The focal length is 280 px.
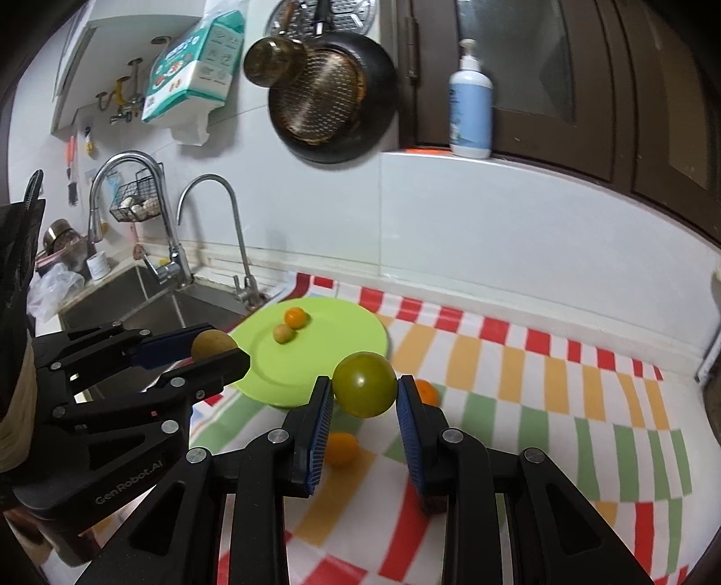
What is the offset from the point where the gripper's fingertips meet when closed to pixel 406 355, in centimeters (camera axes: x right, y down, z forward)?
(5.4, 2.4, 23.2)

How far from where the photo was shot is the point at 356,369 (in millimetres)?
107

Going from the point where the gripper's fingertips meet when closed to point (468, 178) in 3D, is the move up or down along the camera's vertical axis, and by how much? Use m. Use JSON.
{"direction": "up", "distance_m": 0.215}

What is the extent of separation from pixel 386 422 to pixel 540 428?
17.8cm

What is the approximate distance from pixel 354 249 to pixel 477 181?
9.10 inches

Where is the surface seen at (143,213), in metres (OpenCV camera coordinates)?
(-0.628, -0.272, 0.565)

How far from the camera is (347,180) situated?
403 millimetres

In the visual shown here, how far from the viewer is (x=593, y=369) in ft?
1.006

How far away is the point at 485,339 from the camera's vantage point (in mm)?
382

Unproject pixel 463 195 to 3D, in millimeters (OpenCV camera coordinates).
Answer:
(137, -159, 343)

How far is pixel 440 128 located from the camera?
358mm

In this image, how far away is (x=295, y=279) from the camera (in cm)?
51.8

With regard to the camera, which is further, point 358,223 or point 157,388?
point 358,223

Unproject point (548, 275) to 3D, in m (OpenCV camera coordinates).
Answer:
(0.270, -0.051, 0.342)

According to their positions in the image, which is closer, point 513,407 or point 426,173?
point 513,407

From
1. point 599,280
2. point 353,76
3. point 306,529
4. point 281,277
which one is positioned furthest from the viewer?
point 281,277

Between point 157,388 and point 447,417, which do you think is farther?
point 447,417

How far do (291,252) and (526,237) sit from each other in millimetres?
418

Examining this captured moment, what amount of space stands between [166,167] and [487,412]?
0.913m

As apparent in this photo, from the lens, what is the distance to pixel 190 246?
65.9cm

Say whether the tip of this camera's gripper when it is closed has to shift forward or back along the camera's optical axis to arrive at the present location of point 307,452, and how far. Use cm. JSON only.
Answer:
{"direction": "back", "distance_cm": 5.9}

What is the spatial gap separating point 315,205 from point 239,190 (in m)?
0.194

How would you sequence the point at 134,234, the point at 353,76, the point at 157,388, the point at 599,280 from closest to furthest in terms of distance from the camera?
1. the point at 157,388
2. the point at 353,76
3. the point at 599,280
4. the point at 134,234

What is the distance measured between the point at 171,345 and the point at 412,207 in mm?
355

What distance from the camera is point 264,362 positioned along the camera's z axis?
34.6cm

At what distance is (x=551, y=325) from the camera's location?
358 mm

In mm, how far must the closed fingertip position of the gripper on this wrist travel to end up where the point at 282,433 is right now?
60
